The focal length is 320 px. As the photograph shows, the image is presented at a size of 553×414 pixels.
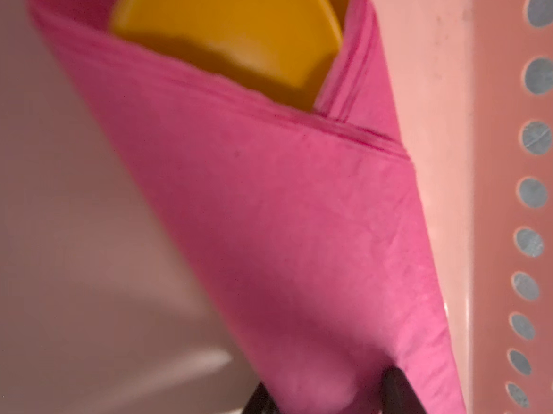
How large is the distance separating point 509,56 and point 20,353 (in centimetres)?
12.9

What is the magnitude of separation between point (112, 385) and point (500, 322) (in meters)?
0.120

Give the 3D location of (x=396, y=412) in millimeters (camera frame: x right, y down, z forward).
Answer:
(28, 46, 71)

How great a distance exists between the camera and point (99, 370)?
0.077 m

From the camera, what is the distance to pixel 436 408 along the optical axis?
93 millimetres

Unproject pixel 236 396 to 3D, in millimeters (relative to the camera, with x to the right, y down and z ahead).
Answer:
(-10, 48, 89)

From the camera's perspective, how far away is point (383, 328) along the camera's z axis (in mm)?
74

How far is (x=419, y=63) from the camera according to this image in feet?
0.255

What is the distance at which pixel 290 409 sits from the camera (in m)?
0.077

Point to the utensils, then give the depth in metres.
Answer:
(225, 17), 0.053 metres

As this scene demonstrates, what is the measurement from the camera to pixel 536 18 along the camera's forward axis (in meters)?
0.068

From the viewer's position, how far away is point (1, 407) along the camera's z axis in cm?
7.4

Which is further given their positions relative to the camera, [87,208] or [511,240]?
[511,240]

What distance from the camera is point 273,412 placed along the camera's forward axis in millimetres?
80

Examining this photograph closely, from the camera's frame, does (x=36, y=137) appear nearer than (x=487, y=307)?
Yes

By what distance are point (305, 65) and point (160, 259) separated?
0.049 meters

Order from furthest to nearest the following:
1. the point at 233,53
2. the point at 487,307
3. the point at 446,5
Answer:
the point at 487,307 → the point at 446,5 → the point at 233,53

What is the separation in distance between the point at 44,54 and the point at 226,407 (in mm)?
83

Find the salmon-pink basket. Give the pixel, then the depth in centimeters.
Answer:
(490, 80), 8.1 centimeters
